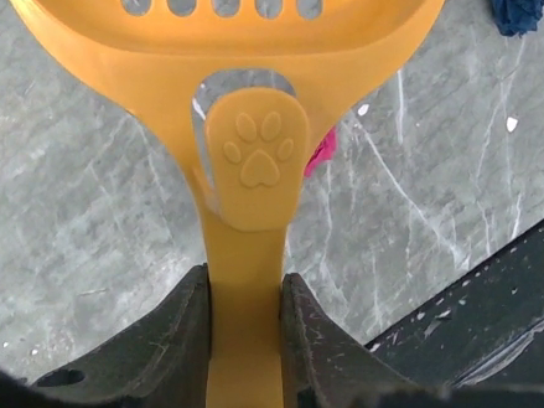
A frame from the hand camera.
Report the depth value at the orange slotted scoop seen at 244,55. Use a full sentence. The z-distance from the camera to the orange slotted scoop seen at 244,55 is 11.9 centimeters.
the point at 127,55 or the point at 19,75 nearer to camera
Use a full sentence. Between the point at 127,55 and the point at 19,75, the one that comes first in depth is the point at 127,55.
The point at 207,25 or the point at 98,300: which one is nearer the camera? Use a full sentence. Between the point at 207,25 and the point at 98,300, the one that comes first in depth is the point at 207,25.
Please report the distance between the lens and the point at 255,174. Use a full sentence. From the lens, the point at 255,174 is about 11.4 centimeters away.
Distance, the point at 19,75 to the orange slotted scoop seen at 244,55? Use a full sentence. The distance from the point at 19,75 to the orange slotted scoop seen at 244,55 is 19.7 centimeters.
Is the point at 110,372 nearer than 10 centimeters to the camera or not? True or false? true
If I'm looking through this camera, how far away is the point at 393,365? Use a full sentence. Relative to the camera, the point at 393,365 sits at a depth of 35.6 centimeters.
